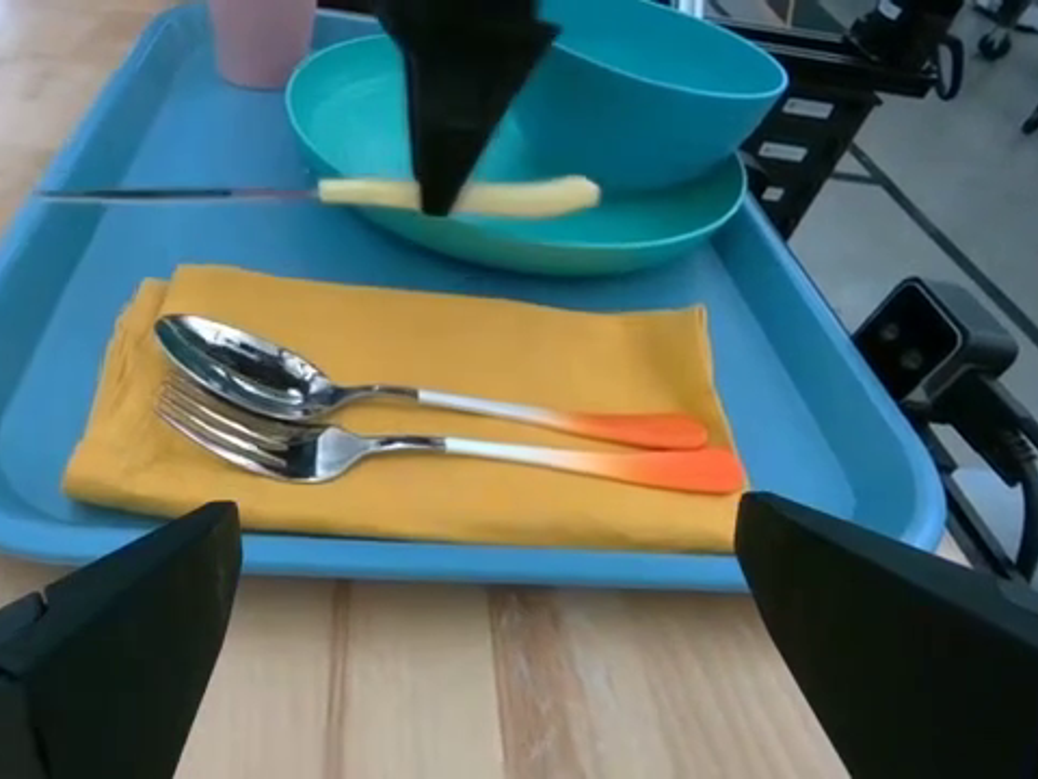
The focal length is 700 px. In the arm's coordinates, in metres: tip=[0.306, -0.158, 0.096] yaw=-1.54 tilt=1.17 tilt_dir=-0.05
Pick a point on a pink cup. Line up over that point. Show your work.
Pink cup: pixel (262, 33)
Spot straight below the gripper: (374, 768)
Offset right in the picture ~ -0.098 m
Offset up in the picture ~ 0.397 m
Picture right, in the arm's axes = (cos(yaw), sin(yaw)) = (cos(-1.54), sin(-1.54)) = (0.031, -1.000)
Picture up, in the arm's axes = (-sin(yaw), cos(yaw)) = (1.000, 0.031)
Move = offset right * picture right + offset up * picture up = -0.098 * (0.031, -1.000) + 0.397 * (1.000, 0.031) = (0.394, 0.110) m
Goal = tip + move = (0.306, -0.158) + (0.394, 0.110) = (0.700, -0.048) m
Distance to move = sqrt(0.394**2 + 0.110**2) = 0.409 m
Lined up to begin with (within 0.02 m)? 0.409 >= 0.02, so no
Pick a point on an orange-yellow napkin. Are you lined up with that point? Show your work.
Orange-yellow napkin: pixel (435, 468)
Spot straight below the gripper: (374, 768)
Offset right in the picture ~ 0.014 m
Offset up in the picture ~ 0.094 m
Picture right, in the arm's axes = (cos(yaw), sin(yaw)) = (cos(-1.54), sin(-1.54)) = (0.031, -1.000)
Picture up, in the arm's axes = (-sin(yaw), cos(yaw)) = (1.000, 0.031)
Move = offset right * picture right + offset up * picture up = 0.014 * (0.031, -1.000) + 0.094 * (1.000, 0.031) = (0.094, -0.011) m
Goal = tip + move = (0.306, -0.158) + (0.094, -0.011) = (0.400, -0.169) m
Distance to move = sqrt(0.094**2 + (-0.011)**2) = 0.095 m
Lined up (within 0.02 m)? 0.095 >= 0.02, so no
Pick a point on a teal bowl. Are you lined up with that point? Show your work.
Teal bowl: pixel (589, 87)
Spot straight below the gripper: (374, 768)
Offset right in the picture ~ 0.068 m
Offset up in the picture ~ 0.252 m
Picture right, in the arm's axes = (cos(yaw), sin(yaw)) = (cos(-1.54), sin(-1.54)) = (0.031, -1.000)
Picture up, in the arm's axes = (-sin(yaw), cos(yaw)) = (1.000, 0.031)
Move = offset right * picture right + offset up * picture up = 0.068 * (0.031, -1.000) + 0.252 * (1.000, 0.031) = (0.254, -0.060) m
Goal = tip + move = (0.306, -0.158) + (0.254, -0.060) = (0.560, -0.218) m
Distance to move = sqrt(0.254**2 + (-0.060)**2) = 0.261 m
Lined up (within 0.02 m)? 0.261 >= 0.02, so no
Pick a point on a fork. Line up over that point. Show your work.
Fork: pixel (241, 433)
Spot straight below the gripper: (374, 768)
Offset right in the picture ~ -0.053 m
Offset up in the picture ~ 0.096 m
Picture right, in the arm's axes = (cos(yaw), sin(yaw)) = (cos(-1.54), sin(-1.54)) = (0.031, -1.000)
Picture up, in the arm's axes = (-sin(yaw), cos(yaw)) = (1.000, 0.031)
Move = offset right * picture right + offset up * picture up = -0.053 * (0.031, -1.000) + 0.096 * (1.000, 0.031) = (0.094, 0.056) m
Goal = tip + move = (0.306, -0.158) + (0.094, 0.056) = (0.400, -0.102) m
Distance to move = sqrt(0.094**2 + 0.056**2) = 0.109 m
Lined up to begin with (within 0.02 m)? 0.109 >= 0.02, so no
